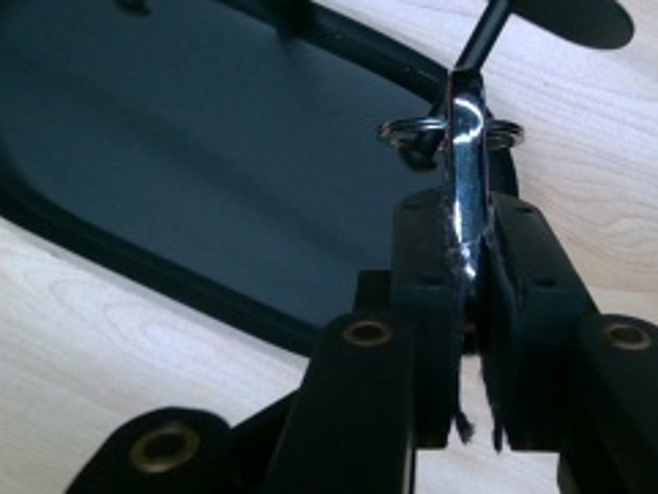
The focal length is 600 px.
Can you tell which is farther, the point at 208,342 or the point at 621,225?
the point at 208,342

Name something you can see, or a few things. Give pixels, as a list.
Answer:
- shiny metal ring [457, 140]

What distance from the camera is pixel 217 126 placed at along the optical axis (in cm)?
31.4

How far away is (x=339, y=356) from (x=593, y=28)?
0.09m

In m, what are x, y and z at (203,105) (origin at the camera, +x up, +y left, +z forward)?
(0.073, 0.063, 0.314)

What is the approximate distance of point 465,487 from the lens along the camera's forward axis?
1.003 ft

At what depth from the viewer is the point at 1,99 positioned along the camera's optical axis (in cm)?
32.6

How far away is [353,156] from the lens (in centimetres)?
30.5

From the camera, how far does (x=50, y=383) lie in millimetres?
330

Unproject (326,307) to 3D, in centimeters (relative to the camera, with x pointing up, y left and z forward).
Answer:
(-3.1, 0.0, 30.9)

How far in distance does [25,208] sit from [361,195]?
0.564 feet

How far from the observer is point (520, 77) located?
293 mm

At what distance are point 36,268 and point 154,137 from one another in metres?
0.09

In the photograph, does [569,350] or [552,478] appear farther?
[552,478]

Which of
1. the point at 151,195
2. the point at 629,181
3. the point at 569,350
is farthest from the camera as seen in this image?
the point at 151,195

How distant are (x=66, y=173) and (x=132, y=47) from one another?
73 millimetres

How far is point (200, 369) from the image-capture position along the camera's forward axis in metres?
0.32

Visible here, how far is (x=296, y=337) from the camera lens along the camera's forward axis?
0.31 metres
